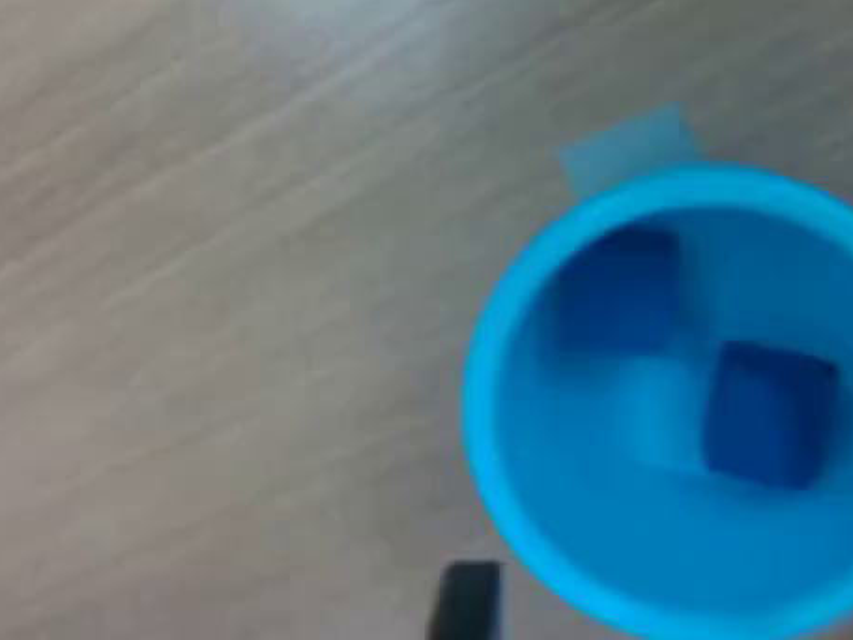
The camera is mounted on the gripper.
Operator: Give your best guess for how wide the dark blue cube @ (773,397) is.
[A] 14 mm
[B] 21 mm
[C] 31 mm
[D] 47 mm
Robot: [C]
